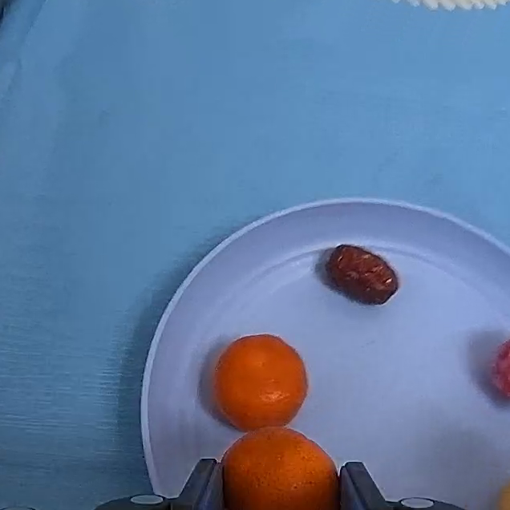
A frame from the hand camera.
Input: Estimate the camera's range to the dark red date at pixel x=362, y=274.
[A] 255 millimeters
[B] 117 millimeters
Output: A
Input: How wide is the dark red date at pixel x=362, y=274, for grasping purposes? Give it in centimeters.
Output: 2.2 centimeters
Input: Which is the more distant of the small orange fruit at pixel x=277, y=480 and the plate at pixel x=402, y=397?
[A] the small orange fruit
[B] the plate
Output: B
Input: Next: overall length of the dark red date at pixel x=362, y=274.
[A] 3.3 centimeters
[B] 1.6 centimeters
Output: A
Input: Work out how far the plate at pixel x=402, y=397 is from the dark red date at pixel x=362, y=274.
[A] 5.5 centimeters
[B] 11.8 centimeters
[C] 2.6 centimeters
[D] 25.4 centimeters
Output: A
